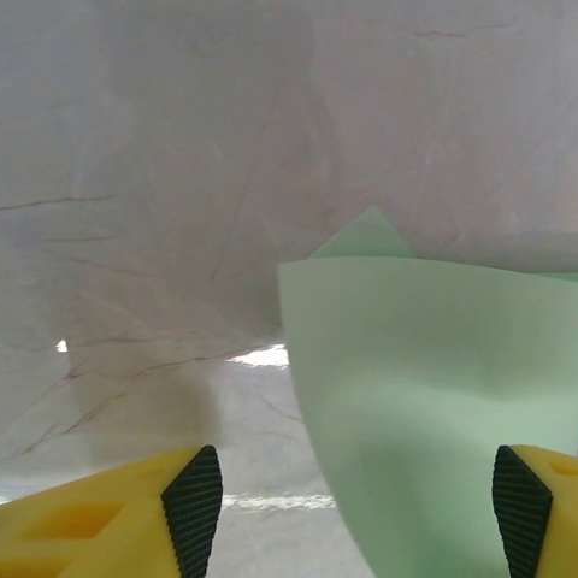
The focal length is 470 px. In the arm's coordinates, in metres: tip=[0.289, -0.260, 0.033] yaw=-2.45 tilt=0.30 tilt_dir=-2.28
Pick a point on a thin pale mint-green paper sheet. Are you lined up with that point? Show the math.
Thin pale mint-green paper sheet: at (429, 364)
Where the gripper would land: (337, 425)
Offset right in the picture ≈ 0.021 m
Offset up in the picture ≈ 0.014 m
Picture right, in the arm's axes = (cos(yaw), sin(yaw)) = (cos(-2.45), sin(-2.45)) = (-0.770, -0.638)
Picture up, in the arm's axes = (-sin(yaw), cos(yaw)) = (0.638, -0.770)
Move = offset right × picture right + offset up × picture up = 0.021 × (-0.770, -0.638) + 0.014 × (0.638, -0.770) = (-0.007, -0.024) m
New position = tip + move = (0.289, -0.260) + (-0.007, -0.024) = (0.282, -0.284) m
Distance to move = √((-0.007)² + (-0.024)²) = 0.025 m
Lined up (within 0.02 m)? 0.025 ≥ 0.02, so no
